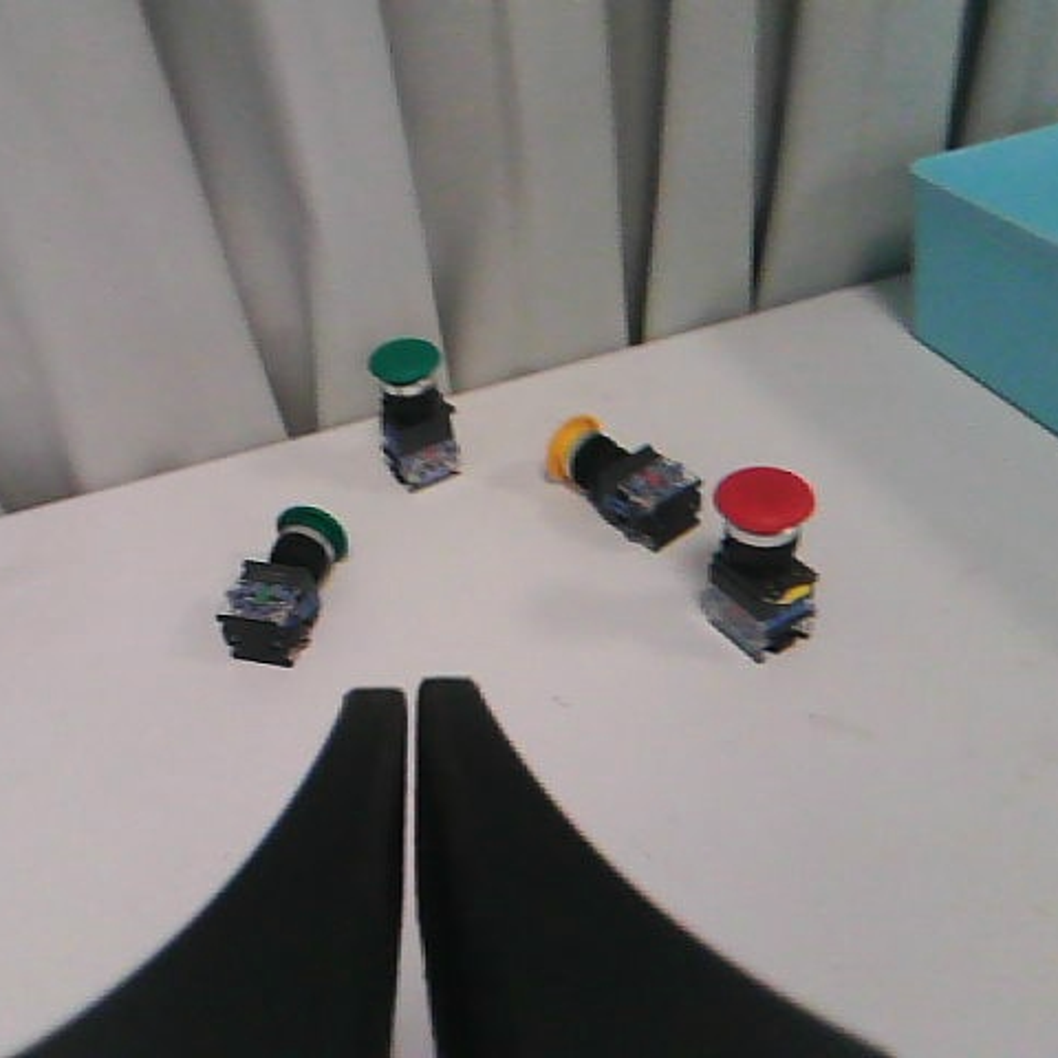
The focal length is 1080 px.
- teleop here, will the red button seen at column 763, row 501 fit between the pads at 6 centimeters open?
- Yes.
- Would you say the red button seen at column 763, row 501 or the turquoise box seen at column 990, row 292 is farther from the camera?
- The turquoise box.
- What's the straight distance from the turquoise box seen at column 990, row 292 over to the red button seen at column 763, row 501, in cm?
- About 22.9 centimeters.
